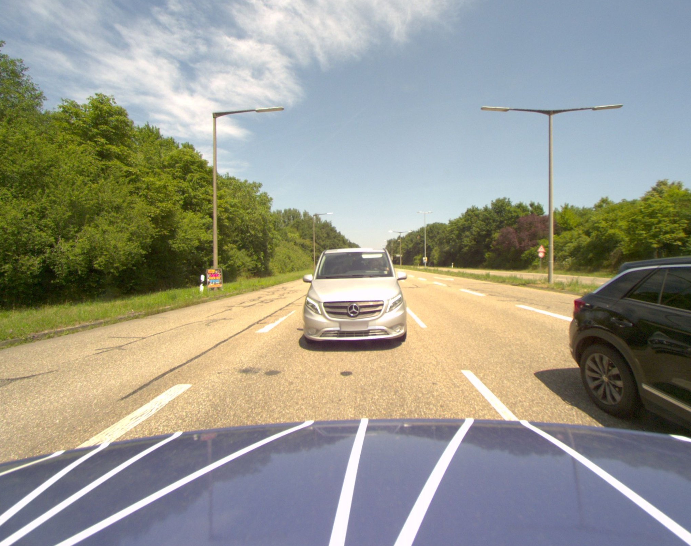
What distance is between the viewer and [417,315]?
367 inches

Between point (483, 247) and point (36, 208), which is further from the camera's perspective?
point (483, 247)

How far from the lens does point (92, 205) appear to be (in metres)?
11.6

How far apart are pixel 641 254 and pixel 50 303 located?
1587 inches

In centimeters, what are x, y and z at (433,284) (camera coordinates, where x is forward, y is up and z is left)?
(2088, -76, -607)

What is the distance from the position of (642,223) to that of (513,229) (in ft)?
71.8

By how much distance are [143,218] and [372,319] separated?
12.8 meters

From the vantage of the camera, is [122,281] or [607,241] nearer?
[122,281]

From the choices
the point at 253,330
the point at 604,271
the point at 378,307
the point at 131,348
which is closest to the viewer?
the point at 378,307

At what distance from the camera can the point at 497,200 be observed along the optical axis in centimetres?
5627

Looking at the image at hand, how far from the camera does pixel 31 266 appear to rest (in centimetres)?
1023

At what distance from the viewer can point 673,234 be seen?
24.6 meters

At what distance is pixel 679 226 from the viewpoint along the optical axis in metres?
21.7

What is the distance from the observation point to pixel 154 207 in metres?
16.0

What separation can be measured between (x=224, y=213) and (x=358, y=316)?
823 inches

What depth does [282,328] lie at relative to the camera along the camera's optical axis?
812 cm

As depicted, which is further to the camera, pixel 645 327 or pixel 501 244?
pixel 501 244

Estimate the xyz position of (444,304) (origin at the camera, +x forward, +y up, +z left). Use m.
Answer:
(11.31, -1.16, -3.69)

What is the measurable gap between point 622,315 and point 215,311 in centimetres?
1122

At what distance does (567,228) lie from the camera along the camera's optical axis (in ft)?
132

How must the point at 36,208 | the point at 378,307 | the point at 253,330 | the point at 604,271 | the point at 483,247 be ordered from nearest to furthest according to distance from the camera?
the point at 378,307 → the point at 253,330 → the point at 36,208 → the point at 604,271 → the point at 483,247

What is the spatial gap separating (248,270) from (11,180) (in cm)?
2094

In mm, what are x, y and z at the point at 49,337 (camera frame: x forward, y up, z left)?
(7402, -1418, 6542)
